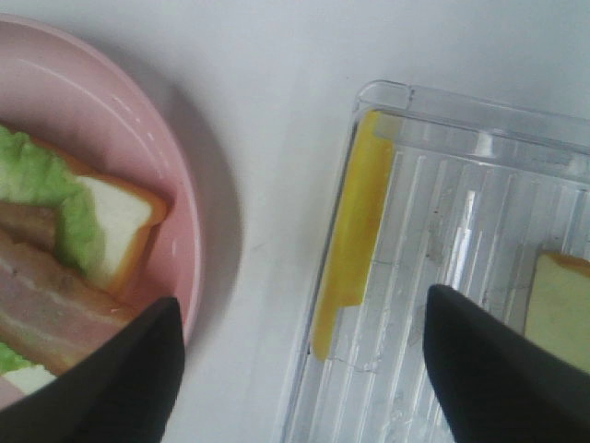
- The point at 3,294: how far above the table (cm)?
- It's 3.4 cm up.
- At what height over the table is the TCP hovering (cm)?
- The tips are 10.8 cm up.
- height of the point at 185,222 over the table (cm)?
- Its height is 1.9 cm.
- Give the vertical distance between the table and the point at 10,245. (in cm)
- Its height is 3.6 cm.
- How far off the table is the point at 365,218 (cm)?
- It's 2.1 cm up.
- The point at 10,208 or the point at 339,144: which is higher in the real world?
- The point at 10,208 is higher.
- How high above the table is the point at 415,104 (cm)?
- Its height is 4.5 cm.
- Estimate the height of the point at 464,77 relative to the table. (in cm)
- It's 0.0 cm up.
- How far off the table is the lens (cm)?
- It's 22.7 cm up.
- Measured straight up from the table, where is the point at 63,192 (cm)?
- It's 3.0 cm up.
